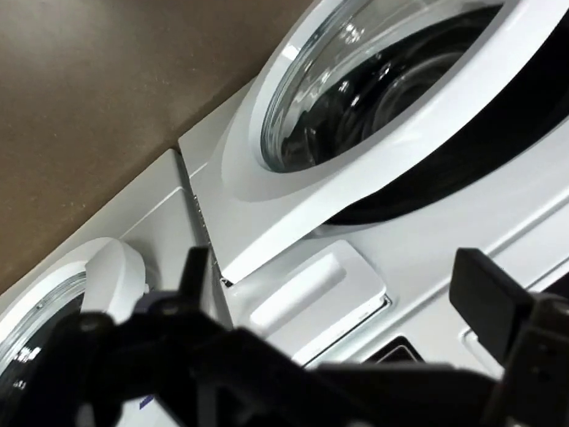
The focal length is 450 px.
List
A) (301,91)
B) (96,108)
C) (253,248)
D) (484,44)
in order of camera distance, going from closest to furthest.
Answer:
(484,44), (253,248), (301,91), (96,108)

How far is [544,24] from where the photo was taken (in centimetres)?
40.7

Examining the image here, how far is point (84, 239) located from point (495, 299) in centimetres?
92.7

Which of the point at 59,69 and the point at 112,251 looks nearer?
the point at 112,251

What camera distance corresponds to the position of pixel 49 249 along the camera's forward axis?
3.329 ft

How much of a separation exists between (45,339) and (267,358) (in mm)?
784

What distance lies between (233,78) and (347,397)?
0.968 m

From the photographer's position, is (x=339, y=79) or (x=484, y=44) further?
(x=339, y=79)

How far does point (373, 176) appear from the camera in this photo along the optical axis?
0.435 m

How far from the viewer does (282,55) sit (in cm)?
76.2

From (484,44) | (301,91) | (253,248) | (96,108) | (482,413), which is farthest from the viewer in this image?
(96,108)

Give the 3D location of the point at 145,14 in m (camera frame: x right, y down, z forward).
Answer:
(-0.276, -0.396, 0.875)

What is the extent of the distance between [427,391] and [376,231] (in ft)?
1.254

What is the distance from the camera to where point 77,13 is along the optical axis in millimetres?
839

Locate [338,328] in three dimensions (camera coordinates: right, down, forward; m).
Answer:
(0.046, 0.099, 0.393)

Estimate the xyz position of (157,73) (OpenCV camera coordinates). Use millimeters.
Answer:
(-268, -294, 929)

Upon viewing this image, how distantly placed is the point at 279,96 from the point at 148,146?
36.8 cm

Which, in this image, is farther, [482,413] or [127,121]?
[127,121]

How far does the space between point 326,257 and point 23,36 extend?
0.764m

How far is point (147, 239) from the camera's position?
0.729 meters

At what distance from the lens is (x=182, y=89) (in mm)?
958

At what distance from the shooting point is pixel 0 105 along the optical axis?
860 millimetres

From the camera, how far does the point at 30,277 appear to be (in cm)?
98.1
